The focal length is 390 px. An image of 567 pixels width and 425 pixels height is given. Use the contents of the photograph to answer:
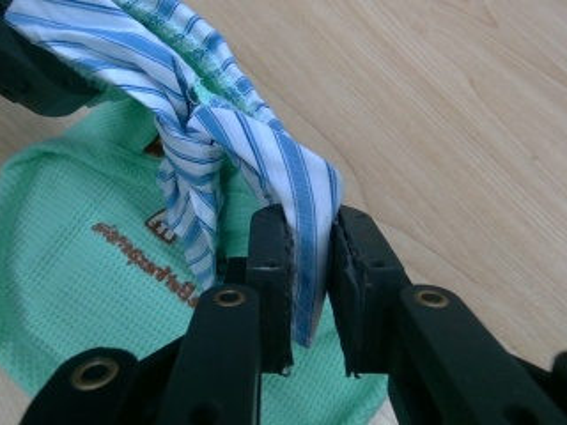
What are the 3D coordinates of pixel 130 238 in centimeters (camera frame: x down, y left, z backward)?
(1.1, 6.7, -16.7)

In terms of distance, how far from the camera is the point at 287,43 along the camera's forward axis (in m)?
0.223

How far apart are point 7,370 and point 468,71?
27.2 centimetres

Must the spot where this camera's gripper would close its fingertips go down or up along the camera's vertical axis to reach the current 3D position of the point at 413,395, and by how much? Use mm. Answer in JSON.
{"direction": "down", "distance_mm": 24}

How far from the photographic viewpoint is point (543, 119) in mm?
223

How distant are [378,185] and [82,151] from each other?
0.143 m

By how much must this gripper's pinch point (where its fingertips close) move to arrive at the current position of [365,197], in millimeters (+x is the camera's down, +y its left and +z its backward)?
(-14, -34, -80)

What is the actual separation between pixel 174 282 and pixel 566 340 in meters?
0.178

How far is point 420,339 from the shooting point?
0.061 metres

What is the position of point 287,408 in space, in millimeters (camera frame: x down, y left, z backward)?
(77, -2, -151)

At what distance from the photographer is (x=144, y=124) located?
186 millimetres

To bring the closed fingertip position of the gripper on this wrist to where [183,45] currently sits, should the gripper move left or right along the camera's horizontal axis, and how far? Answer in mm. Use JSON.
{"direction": "left", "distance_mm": 31}

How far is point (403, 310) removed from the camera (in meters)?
0.068

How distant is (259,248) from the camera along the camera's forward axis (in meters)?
0.078

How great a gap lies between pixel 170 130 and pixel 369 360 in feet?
0.216

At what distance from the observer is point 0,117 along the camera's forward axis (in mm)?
186

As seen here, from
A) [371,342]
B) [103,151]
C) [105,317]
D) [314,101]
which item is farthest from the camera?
[314,101]

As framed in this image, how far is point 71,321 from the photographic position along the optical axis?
15.4cm

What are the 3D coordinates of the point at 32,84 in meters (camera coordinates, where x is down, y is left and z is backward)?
(-0.041, 0.079, -0.119)

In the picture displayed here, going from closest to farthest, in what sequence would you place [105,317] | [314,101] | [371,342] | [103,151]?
1. [371,342]
2. [105,317]
3. [103,151]
4. [314,101]

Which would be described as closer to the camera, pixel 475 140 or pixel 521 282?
pixel 521 282

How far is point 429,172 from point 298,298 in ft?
0.451

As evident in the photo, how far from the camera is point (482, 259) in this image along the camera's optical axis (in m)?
0.187

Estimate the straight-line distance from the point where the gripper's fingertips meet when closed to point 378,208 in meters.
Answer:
0.088

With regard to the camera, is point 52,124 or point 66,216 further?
point 52,124

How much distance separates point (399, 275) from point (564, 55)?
255 millimetres

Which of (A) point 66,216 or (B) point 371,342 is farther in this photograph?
(A) point 66,216
